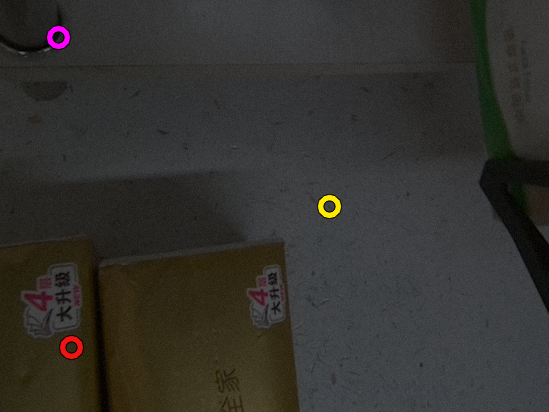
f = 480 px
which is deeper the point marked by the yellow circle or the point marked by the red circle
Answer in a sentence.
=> In this photo, of the point marked by the yellow circle and the point marked by the red circle, the more distant one is the point marked by the yellow circle.
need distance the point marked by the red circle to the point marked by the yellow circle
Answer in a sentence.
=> The real-world distance between the point marked by the red circle and the point marked by the yellow circle is approximately 6.9 inches.
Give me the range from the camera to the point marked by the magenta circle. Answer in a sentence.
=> The distance between the lens and the point marked by the magenta circle is 8.4 inches.
